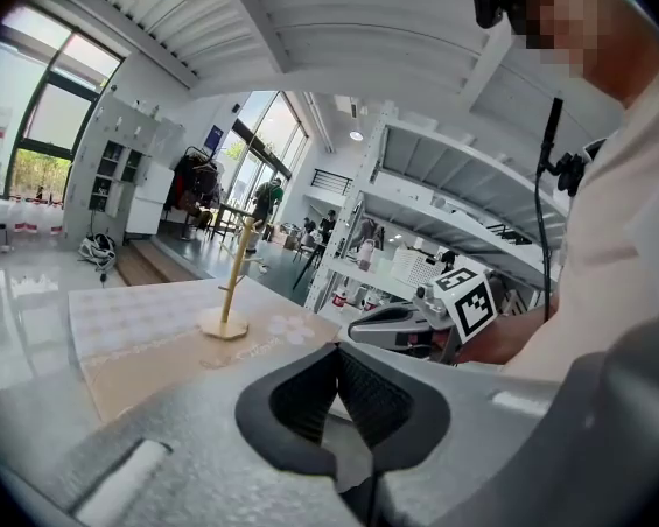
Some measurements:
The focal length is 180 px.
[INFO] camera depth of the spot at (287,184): 594 centimetres
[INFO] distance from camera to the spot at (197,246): 252 centimetres
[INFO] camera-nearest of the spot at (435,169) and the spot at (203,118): the spot at (435,169)
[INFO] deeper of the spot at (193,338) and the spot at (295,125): the spot at (295,125)
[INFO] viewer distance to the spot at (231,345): 43 centimetres
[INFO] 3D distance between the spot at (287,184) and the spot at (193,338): 643 centimetres
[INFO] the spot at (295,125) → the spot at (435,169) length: 582 centimetres
